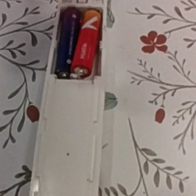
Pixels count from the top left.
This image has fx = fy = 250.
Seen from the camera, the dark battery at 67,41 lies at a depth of 5 in.
